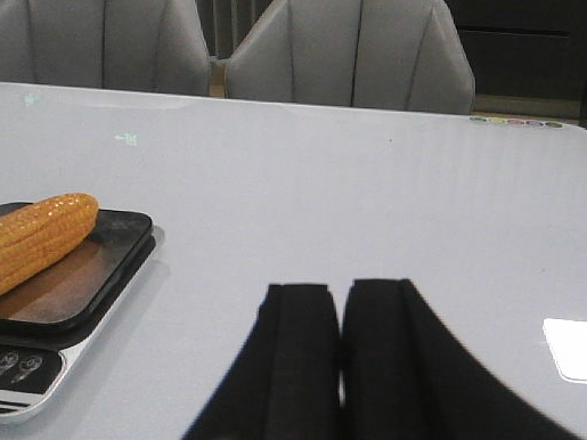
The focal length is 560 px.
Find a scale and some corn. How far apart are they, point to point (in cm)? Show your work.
Scale: pixel (32, 333), depth ≈ 33.9 cm
Corn: pixel (15, 246), depth ≈ 35.5 cm
Difference across the image ≈ 5.3 cm
Depth difference = 35.5 - 33.9 = 1.6 cm
Distance = sqrt(difference across the image^2 + depth difference^2) = sqrt(5.3^2 + 1.6^2) = 5.5 cm
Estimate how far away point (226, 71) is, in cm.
107.7
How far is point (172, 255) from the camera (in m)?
0.475
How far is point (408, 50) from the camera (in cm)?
110.2
